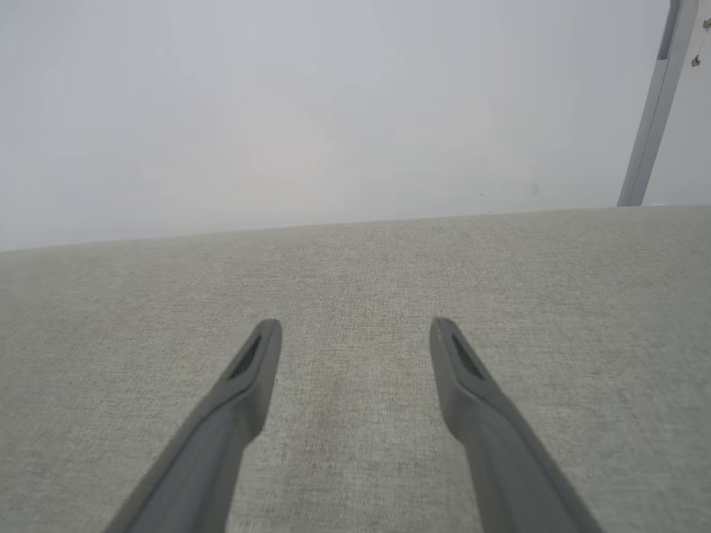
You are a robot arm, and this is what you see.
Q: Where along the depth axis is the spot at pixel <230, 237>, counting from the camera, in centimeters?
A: about 30.4 cm
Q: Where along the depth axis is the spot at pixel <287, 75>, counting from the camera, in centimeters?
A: about 38.0 cm
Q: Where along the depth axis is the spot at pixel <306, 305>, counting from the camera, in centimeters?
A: about 21.2 cm
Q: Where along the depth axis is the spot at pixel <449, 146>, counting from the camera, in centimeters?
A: about 41.1 cm
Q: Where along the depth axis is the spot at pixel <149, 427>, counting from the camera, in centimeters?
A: about 15.3 cm
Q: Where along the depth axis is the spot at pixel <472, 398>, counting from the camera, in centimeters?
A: about 7.8 cm
